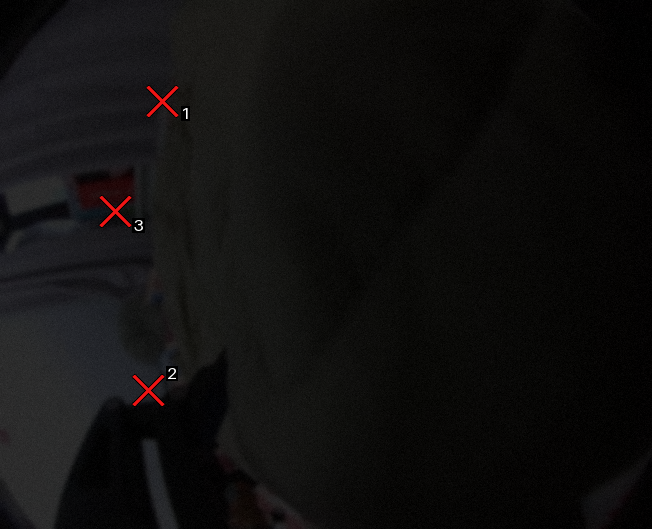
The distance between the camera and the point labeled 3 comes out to 40.2 inches.
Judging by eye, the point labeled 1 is 21.7 inches from the camera.
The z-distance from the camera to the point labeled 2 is 36.6 inches.
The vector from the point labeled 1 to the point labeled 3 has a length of 31.7 inches.
